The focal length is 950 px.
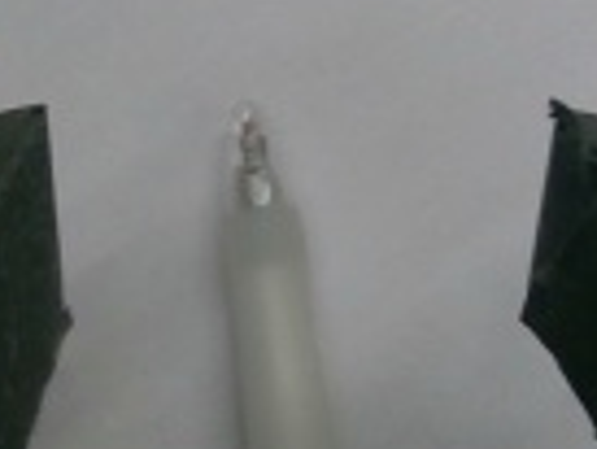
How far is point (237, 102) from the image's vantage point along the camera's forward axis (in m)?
0.140

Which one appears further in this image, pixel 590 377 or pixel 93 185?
pixel 93 185

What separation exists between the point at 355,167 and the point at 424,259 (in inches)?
0.66

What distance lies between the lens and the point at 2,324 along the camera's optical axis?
3.41 inches

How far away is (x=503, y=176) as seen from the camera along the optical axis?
0.142 m

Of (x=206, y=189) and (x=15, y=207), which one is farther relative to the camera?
(x=206, y=189)

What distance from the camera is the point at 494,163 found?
0.467 feet

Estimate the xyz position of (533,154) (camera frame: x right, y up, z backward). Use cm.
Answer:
(3.4, 1.0, -14.3)

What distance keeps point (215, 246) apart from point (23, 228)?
42 mm

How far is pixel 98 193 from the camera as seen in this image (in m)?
0.135

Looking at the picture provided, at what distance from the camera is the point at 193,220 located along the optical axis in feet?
0.446

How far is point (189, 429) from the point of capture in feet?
0.424

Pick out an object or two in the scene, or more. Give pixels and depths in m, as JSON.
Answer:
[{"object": "frosted pen", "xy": [285, 381], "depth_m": 0.130}]

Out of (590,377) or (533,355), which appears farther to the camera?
(533,355)

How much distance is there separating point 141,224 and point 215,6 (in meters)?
0.035

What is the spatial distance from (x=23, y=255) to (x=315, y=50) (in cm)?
6.3

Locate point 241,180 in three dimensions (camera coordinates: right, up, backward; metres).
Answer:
(-0.008, 0.006, -0.138)

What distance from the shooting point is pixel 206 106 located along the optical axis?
0.140 meters
